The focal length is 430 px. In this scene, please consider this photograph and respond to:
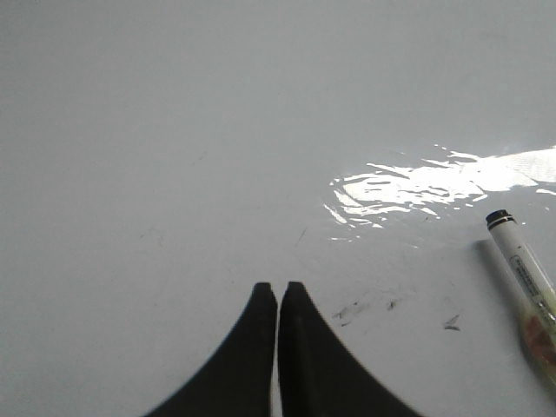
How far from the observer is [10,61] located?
40.2 cm

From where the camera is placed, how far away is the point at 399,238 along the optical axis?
282mm

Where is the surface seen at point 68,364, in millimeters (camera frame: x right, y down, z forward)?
(-130, 107, 268)

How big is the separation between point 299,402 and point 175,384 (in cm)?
21.4

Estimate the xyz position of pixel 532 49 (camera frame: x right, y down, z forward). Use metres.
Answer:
(0.202, -0.112, 0.344)

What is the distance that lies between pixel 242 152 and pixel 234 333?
0.251m

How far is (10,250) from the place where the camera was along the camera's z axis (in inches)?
12.17

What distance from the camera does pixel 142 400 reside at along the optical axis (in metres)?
0.255

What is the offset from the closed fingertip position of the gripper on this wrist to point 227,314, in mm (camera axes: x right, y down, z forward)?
(-32, 46, 156)

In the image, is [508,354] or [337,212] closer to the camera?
[508,354]

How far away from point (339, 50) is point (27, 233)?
28.3 centimetres

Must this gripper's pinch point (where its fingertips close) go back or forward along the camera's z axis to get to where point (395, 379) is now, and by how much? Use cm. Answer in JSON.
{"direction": "forward", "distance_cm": 12.9}

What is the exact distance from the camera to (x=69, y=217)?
12.47 inches

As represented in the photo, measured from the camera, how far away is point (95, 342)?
273mm

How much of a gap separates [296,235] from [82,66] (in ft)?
0.839

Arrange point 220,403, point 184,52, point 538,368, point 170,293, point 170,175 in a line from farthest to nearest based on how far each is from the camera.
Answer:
point 184,52
point 170,175
point 170,293
point 538,368
point 220,403

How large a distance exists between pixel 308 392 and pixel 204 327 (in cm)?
21.7

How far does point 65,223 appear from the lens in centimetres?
31.5

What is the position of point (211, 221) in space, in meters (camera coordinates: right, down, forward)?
(-0.048, 0.021, 0.303)

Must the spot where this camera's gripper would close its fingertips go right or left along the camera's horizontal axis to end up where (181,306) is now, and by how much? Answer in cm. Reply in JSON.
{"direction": "left", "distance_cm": 6.3}

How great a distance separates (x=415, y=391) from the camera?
241mm

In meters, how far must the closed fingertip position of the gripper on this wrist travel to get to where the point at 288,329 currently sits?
0.026

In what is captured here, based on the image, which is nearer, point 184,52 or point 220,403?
point 220,403

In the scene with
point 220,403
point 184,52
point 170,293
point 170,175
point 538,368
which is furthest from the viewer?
point 184,52

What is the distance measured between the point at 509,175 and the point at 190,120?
23.9 cm

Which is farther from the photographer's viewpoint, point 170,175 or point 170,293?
point 170,175

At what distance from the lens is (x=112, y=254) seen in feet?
0.982
